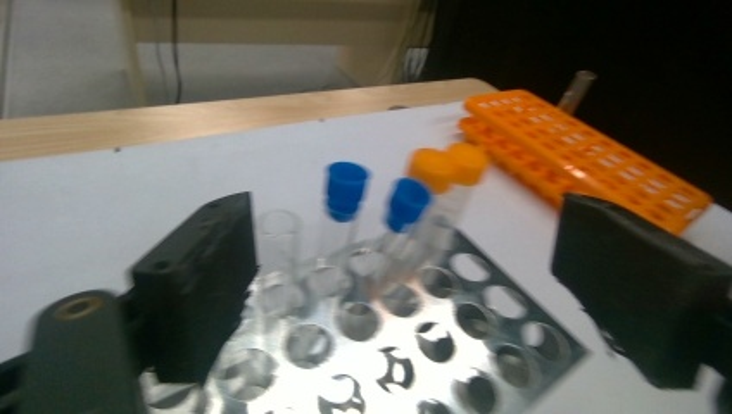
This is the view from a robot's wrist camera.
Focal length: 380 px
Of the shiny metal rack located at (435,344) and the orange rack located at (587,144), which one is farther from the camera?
The orange rack is the more distant one.
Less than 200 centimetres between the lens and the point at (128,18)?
yes
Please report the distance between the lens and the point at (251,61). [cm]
I'd estimate 207.3 centimetres.
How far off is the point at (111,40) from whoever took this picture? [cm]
200.4 centimetres, roughly.
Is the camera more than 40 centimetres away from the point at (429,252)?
no
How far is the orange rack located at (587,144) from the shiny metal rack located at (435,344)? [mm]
355 millimetres or so.
